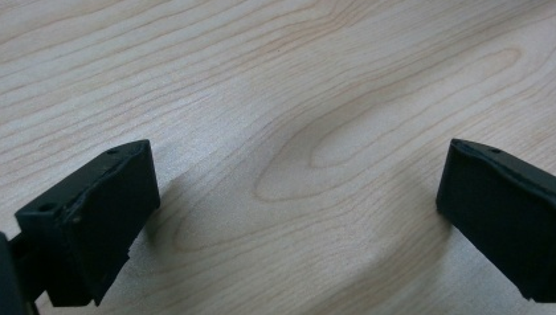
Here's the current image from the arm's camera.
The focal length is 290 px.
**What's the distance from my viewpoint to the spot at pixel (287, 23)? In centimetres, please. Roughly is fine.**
The depth is 13 centimetres.

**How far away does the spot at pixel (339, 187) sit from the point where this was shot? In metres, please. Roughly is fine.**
Somewhere near 0.10 metres.

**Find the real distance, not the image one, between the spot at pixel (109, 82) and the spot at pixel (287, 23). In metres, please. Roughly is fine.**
0.08 metres or so.

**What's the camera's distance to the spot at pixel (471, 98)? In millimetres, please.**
Somewhere near 114 millimetres.

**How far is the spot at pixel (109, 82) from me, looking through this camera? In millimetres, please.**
Approximately 111 millimetres.

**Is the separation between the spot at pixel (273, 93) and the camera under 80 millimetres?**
No.

